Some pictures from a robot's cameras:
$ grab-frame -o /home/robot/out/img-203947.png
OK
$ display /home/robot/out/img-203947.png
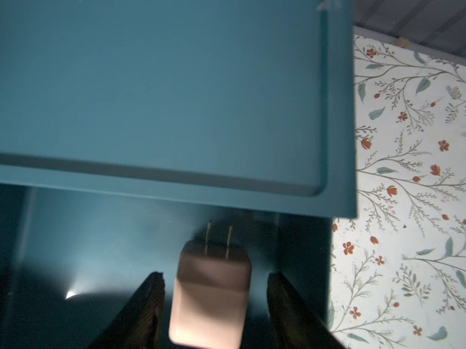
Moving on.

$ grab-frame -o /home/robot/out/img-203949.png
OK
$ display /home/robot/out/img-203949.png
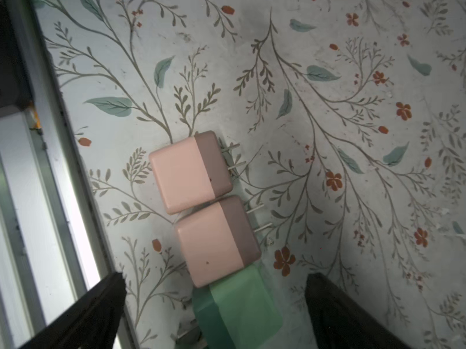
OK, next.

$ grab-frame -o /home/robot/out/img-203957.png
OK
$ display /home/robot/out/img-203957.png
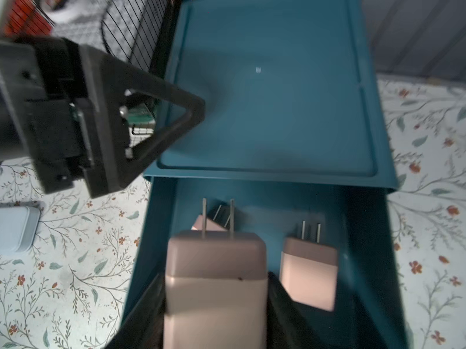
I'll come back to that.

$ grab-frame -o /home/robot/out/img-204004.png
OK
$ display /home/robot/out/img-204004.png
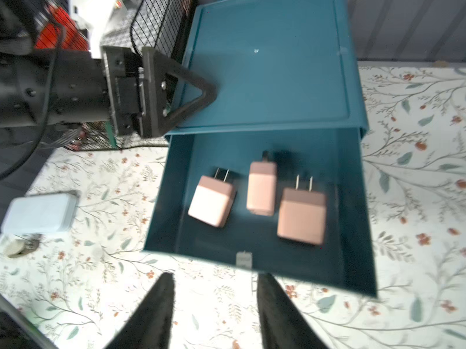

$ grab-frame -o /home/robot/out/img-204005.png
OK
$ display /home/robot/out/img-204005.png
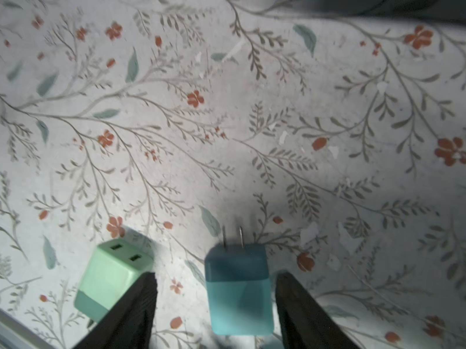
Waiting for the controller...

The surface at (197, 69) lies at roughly 16.5 cm from the camera.
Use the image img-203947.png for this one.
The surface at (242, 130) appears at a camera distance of 8.0 cm.
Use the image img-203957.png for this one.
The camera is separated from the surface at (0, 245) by 36.7 cm.
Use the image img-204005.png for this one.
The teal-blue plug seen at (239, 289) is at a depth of 12.0 cm.
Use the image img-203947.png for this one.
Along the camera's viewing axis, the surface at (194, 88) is 8.1 cm out.
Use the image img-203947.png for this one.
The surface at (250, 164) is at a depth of 7.8 cm.
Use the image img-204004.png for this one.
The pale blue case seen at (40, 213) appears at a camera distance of 46.4 cm.
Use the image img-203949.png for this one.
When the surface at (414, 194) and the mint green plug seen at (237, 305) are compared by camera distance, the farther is the surface at (414, 194).
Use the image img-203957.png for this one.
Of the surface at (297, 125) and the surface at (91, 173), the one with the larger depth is the surface at (297, 125).
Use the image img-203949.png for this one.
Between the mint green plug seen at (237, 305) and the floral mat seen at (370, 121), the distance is 18.2 cm.
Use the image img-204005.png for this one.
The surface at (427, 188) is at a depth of 13.9 cm.
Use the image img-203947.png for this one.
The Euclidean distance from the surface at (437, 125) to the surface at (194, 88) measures 41.5 cm.
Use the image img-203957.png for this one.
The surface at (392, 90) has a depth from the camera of 41.2 cm.
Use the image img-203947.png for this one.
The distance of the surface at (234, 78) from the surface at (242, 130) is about 2.1 cm.
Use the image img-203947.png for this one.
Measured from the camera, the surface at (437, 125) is 32.6 cm away.
